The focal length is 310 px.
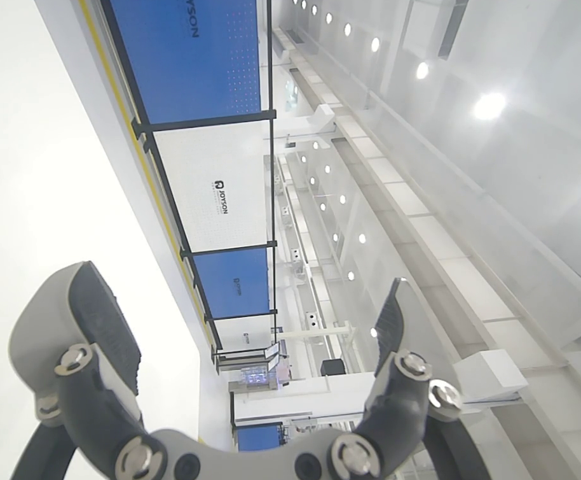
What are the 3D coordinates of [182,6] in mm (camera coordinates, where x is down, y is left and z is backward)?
(-1337, 628, -1678)

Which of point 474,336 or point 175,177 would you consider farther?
point 474,336

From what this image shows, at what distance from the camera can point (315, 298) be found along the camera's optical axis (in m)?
6.085

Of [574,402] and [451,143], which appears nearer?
[574,402]

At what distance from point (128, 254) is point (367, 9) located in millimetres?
6220

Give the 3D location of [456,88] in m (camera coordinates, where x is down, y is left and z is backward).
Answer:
(-1.791, -1.939, -3.892)

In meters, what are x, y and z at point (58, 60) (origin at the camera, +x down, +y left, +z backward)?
(-0.223, 0.287, -0.333)

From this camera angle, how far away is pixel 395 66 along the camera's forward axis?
4.796m

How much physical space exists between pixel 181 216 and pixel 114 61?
1114mm

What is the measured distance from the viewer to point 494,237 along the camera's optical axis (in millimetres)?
3771

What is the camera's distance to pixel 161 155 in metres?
2.069

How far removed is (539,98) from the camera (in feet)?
9.993

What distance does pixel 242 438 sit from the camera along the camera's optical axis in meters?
3.791

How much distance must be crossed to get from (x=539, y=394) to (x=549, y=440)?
503 millimetres

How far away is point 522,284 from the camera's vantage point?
351.4cm

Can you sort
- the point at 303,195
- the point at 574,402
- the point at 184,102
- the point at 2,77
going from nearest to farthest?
the point at 2,77, the point at 184,102, the point at 574,402, the point at 303,195

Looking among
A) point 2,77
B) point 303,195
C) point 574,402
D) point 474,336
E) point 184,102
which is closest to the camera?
point 2,77

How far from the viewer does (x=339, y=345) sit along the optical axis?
583.9 cm

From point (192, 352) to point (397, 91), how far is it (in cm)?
510.9

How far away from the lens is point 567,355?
312.7 cm

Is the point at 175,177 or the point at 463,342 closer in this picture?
the point at 175,177

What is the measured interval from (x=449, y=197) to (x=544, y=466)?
316.4 centimetres

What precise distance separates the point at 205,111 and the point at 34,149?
1970 mm
